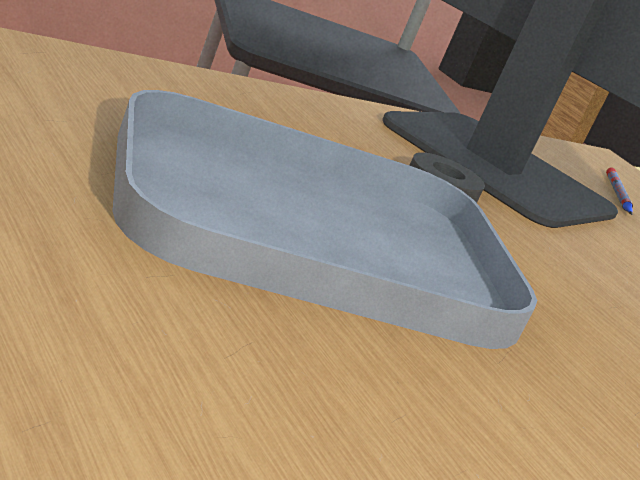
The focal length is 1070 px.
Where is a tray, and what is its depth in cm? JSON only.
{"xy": [315, 219], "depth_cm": 78.2}
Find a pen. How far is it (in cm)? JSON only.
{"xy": [619, 190], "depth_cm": 116.4}
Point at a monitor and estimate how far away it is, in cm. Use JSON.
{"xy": [531, 98], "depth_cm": 102.8}
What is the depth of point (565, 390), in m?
0.69
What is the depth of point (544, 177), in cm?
109.1
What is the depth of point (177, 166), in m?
0.77
